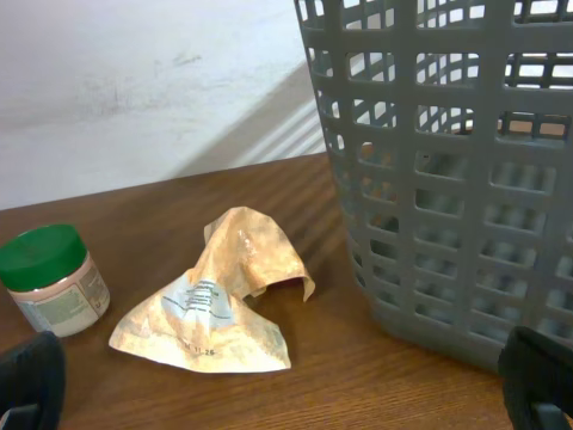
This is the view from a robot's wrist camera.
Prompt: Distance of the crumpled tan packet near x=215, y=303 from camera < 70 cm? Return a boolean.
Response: True

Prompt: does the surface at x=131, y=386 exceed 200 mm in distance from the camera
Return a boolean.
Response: True

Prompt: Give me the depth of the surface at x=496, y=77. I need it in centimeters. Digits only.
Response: 14.4

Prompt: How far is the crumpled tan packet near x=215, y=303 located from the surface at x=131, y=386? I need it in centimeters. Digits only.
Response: 9.5

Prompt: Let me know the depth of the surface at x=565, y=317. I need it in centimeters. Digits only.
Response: 19.7

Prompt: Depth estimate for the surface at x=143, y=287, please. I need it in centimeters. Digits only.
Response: 40.3

